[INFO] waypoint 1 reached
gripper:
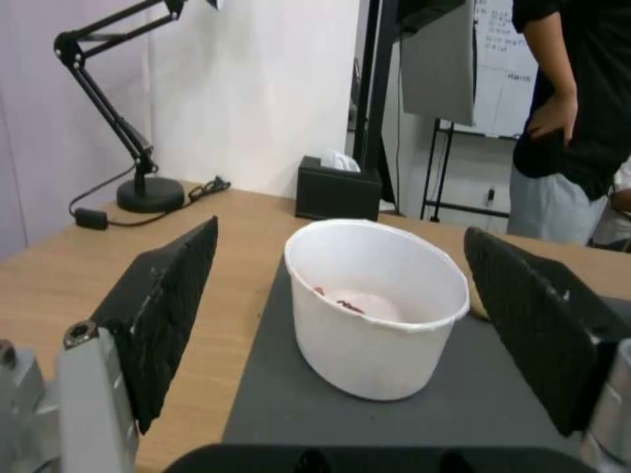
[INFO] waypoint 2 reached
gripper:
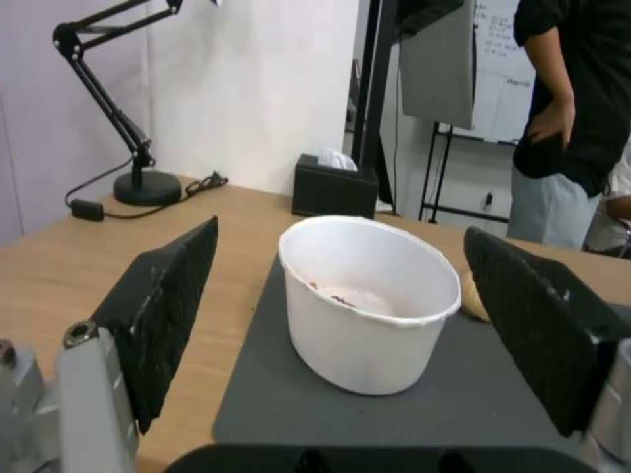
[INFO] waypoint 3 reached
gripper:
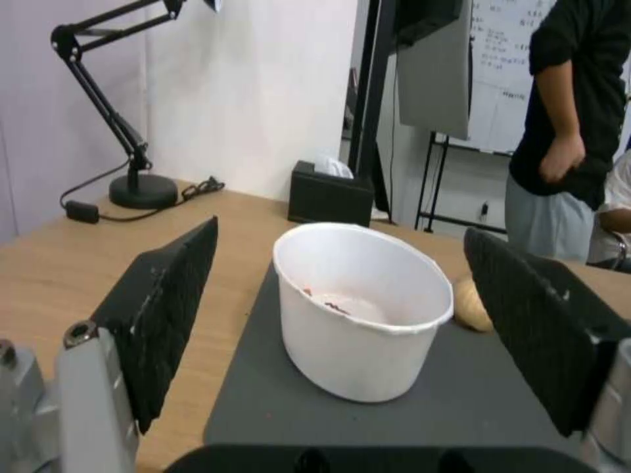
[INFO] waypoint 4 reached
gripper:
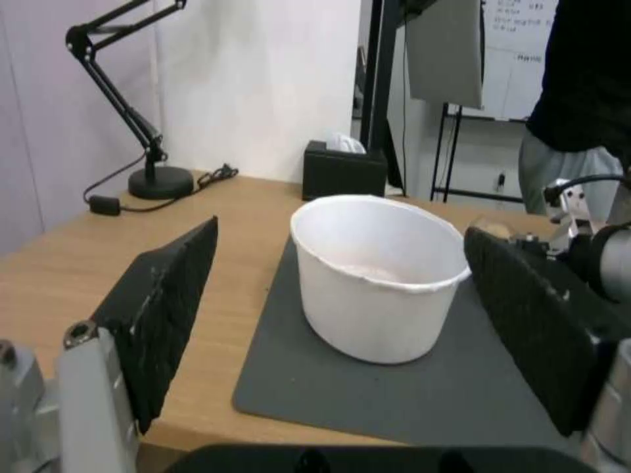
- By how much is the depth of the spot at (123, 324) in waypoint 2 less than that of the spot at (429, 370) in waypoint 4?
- 278 millimetres.
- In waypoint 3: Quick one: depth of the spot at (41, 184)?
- 865 millimetres.
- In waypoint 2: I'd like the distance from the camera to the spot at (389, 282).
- 487 millimetres.
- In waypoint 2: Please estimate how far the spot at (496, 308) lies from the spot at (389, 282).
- 384 millimetres.
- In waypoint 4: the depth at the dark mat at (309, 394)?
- 321 millimetres.
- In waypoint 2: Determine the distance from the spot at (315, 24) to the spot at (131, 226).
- 530 millimetres.
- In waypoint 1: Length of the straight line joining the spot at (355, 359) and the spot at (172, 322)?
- 255 millimetres.
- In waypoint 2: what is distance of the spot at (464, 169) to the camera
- 2807 millimetres.
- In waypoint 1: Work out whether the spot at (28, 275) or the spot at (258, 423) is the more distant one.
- The spot at (28, 275).
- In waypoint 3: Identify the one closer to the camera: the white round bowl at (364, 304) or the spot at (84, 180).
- The white round bowl at (364, 304).
